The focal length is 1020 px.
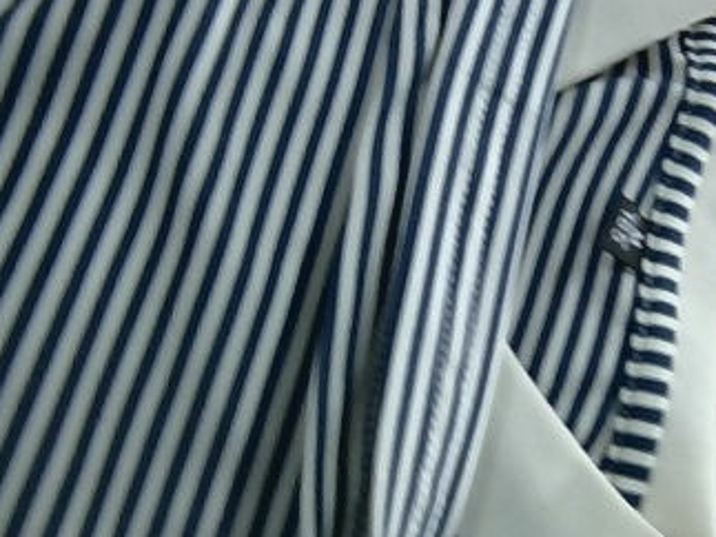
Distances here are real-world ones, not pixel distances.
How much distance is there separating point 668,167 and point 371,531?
4.47 inches

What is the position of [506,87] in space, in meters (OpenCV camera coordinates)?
(0.034, -0.041, 0.234)

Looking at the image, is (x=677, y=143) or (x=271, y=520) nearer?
(x=271, y=520)

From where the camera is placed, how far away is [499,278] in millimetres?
220

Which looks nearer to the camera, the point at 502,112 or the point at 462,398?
the point at 462,398

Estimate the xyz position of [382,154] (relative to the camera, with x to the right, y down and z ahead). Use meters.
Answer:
(0.005, -0.025, 0.224)

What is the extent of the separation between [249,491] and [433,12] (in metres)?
0.12

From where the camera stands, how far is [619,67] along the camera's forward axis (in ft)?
0.82

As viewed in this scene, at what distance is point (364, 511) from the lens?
19.8 centimetres

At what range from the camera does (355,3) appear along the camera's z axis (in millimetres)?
238

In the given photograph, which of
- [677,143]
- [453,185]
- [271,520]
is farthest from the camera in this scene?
[677,143]

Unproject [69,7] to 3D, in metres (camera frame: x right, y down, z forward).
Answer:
(-0.059, -0.054, 0.224)

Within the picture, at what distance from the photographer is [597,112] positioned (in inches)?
9.62

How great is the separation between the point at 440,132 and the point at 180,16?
0.197 feet

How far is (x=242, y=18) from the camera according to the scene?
231 mm

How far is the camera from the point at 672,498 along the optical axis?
0.720 feet

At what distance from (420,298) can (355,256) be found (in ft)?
0.05

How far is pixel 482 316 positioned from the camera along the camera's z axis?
0.709 ft

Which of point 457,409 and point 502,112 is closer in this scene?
point 457,409

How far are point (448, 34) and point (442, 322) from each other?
68 millimetres

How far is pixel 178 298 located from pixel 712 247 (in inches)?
4.95

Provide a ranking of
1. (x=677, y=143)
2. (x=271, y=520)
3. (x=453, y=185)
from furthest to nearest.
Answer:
(x=677, y=143)
(x=453, y=185)
(x=271, y=520)

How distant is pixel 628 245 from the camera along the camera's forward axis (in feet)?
0.77
